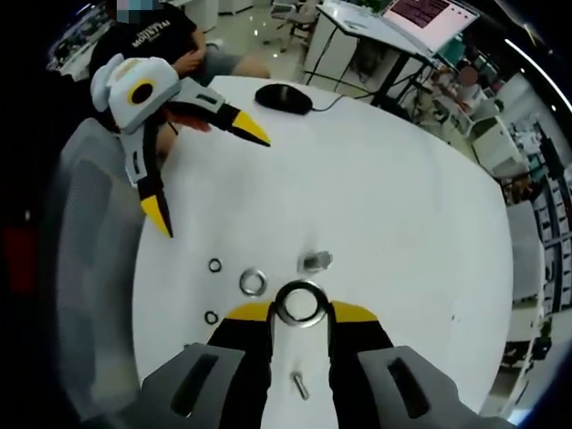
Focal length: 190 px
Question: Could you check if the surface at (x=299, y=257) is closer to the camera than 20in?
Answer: yes

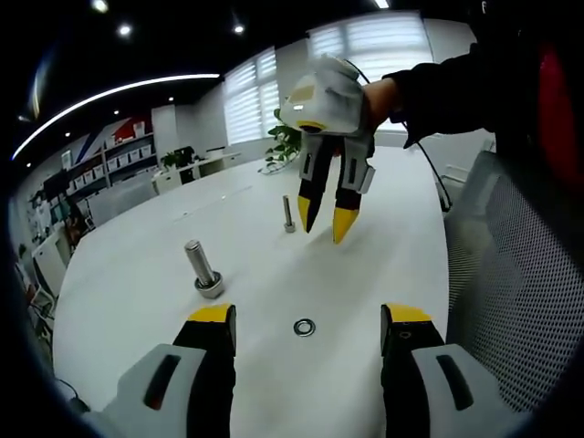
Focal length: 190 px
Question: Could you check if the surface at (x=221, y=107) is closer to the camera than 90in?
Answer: no

